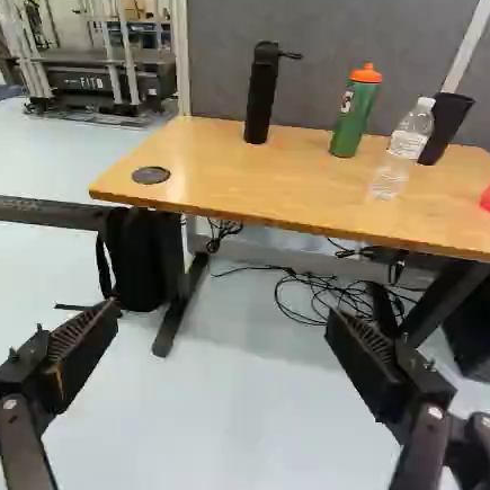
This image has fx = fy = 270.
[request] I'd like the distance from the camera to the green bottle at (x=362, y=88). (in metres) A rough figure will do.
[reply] roughly 0.65 metres
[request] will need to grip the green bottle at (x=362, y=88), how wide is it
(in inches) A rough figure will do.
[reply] roughly 3 inches
